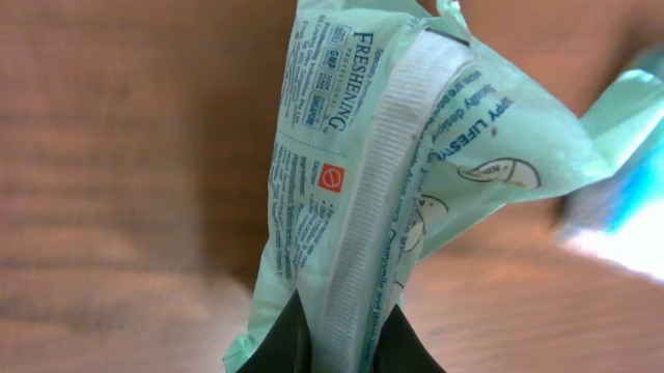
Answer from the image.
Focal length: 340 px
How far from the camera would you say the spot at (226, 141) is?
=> 115 mm
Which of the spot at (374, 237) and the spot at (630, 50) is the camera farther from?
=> The spot at (630, 50)
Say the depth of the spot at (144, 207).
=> 113 mm
